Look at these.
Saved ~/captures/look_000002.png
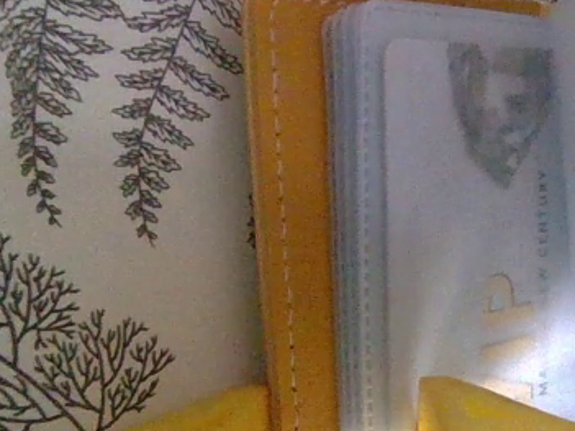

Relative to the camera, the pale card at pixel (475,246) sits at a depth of 0.10 meters.
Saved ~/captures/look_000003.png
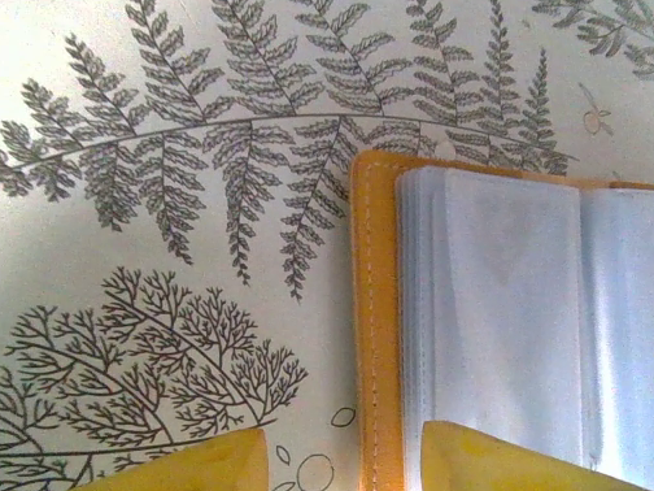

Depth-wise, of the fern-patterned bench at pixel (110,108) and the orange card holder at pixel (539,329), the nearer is the fern-patterned bench.
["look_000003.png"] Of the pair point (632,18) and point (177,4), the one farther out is point (632,18).
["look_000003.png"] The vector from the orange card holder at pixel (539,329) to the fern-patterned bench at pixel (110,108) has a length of 0.12 meters.
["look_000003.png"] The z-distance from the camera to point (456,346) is 0.12 meters.
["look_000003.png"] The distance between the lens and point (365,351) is 0.11 meters.
